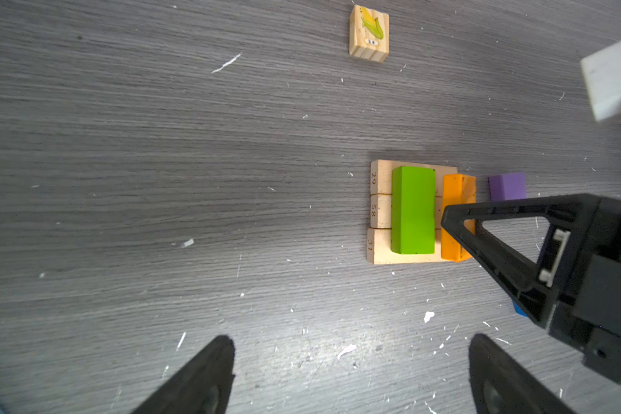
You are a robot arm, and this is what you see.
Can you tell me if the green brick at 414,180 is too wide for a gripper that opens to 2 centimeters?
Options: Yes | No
Yes
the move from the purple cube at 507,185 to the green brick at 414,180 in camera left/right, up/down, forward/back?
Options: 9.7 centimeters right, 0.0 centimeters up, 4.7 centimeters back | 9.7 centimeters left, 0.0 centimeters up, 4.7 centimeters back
9.7 centimeters left, 0.0 centimeters up, 4.7 centimeters back
